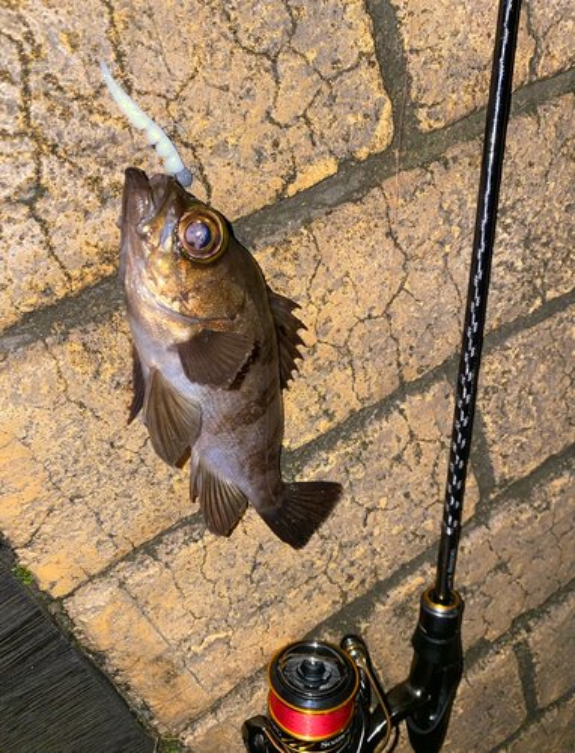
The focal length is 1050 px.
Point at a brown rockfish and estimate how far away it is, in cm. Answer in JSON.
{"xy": [211, 360], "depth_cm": 42.2}
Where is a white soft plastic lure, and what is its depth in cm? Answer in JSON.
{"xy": [149, 130], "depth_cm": 44.5}
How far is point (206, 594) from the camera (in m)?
0.570
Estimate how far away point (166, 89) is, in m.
0.455
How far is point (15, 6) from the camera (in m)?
0.417
